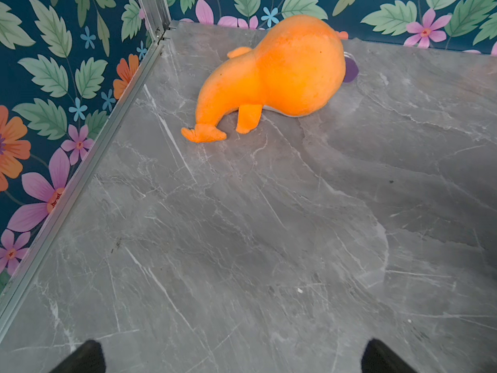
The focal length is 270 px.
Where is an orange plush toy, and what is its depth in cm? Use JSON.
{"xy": [285, 76], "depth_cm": 32.1}
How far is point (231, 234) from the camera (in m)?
0.317
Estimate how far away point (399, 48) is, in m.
0.430
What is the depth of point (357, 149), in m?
0.353
